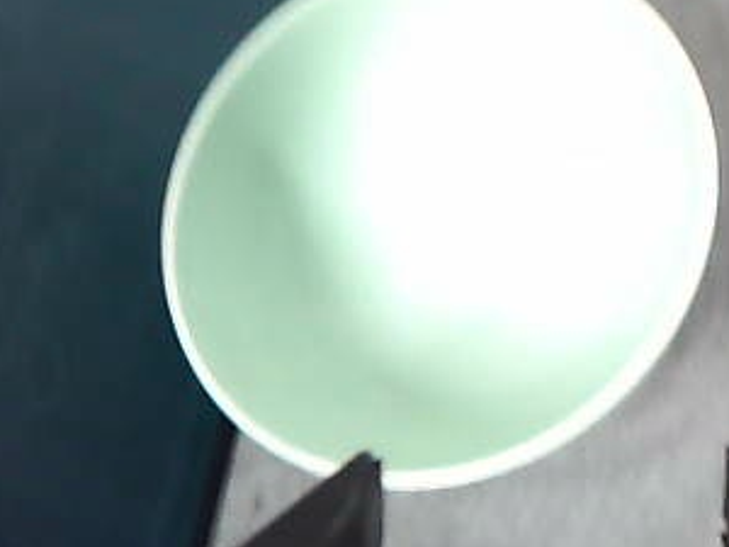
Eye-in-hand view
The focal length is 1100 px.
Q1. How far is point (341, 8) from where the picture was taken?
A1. About 12 in.

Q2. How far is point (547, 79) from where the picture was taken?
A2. About 12 in.

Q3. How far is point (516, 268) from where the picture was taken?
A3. About 12 in.

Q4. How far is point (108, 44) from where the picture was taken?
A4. About 15 in.

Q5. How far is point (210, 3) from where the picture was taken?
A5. About 14 in.

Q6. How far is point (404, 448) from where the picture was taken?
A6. About 10 in.

